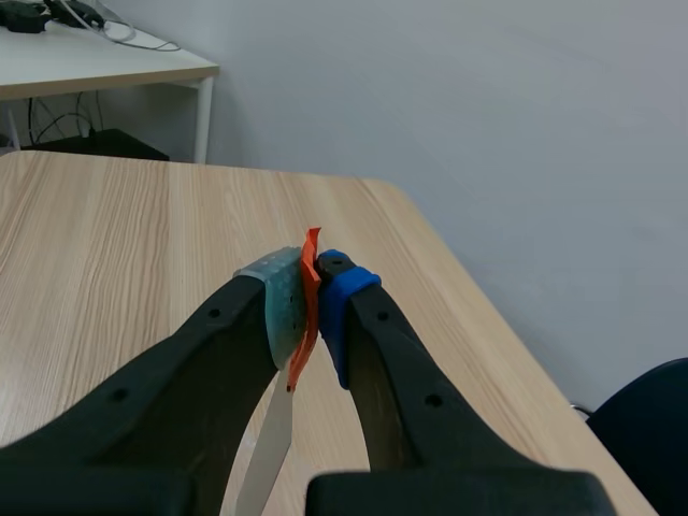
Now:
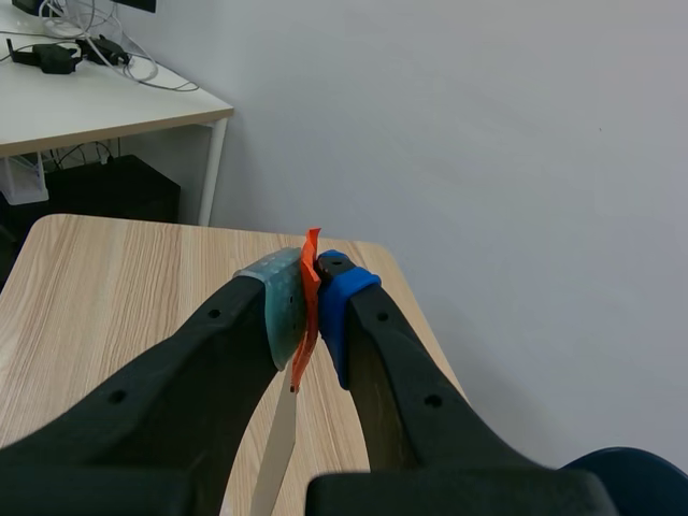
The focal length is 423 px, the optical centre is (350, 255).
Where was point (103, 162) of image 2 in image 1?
[85, 136]
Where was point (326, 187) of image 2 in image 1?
[323, 140]
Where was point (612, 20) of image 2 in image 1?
out of view
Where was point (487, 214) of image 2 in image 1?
[500, 146]
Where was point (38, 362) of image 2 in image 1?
[1, 288]
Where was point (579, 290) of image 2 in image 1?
[607, 219]
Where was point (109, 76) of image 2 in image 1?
[82, 37]
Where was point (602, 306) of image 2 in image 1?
[633, 234]
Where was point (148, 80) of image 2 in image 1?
[126, 40]
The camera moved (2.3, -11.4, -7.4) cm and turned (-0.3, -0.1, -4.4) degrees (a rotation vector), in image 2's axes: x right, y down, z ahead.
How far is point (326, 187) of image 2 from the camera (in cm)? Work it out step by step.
Same point in image 1: (323, 140)
Lens distortion: small
Corrected for the turn = (323, 140) rotated by (0.3, 0.1, 4.4) degrees = (333, 136)
Shift in y = 136 - 187 = -51 px
Pixels from centre = 136 - 255 = -119 px
Depth = (focal length * move down - pixels from centre * move ahead) / shift = (423 * (-11.4) - (-119) * (-7.4)) / (-51) = (-4822.2 - 880.6) / (-51) = -5702.8 / (-51) = 111.8 cm
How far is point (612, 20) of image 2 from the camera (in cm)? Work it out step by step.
Same point in image 1: out of view, so can't triangulate
Depth by eye ~ 70.6 cm
